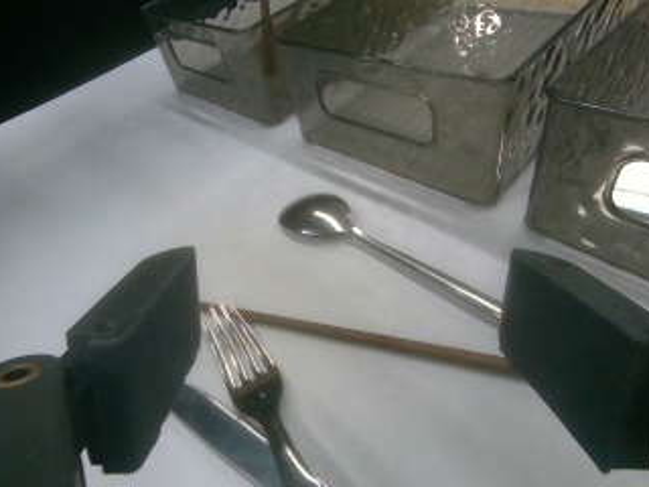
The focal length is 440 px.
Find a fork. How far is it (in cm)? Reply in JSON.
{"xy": [246, 364], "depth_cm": 20.5}
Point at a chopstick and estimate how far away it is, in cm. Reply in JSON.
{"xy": [461, 358], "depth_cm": 18.6}
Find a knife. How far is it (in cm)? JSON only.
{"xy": [236, 441], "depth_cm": 18.0}
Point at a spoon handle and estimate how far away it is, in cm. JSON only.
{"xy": [481, 303], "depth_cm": 20.5}
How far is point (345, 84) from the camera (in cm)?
26.0
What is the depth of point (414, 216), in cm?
25.3
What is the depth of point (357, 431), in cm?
17.7
